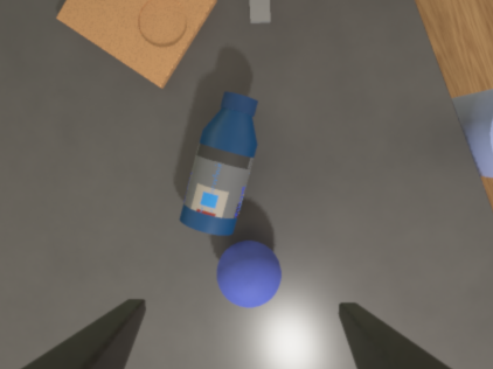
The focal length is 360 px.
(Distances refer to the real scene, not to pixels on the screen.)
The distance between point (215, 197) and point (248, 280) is 7.1 cm.
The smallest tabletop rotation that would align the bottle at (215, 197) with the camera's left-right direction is 75 degrees.
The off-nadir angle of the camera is 7 degrees.
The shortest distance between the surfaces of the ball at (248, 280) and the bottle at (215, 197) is 1.0 cm.
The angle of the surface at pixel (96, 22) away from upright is 90 degrees.
